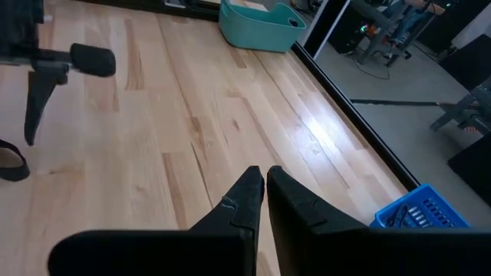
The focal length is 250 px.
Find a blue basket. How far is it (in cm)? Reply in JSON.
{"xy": [430, 213], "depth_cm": 37.5}
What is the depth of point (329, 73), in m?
2.689
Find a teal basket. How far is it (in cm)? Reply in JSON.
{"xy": [258, 30], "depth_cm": 56.5}
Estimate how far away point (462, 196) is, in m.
1.961
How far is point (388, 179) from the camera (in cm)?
44.9
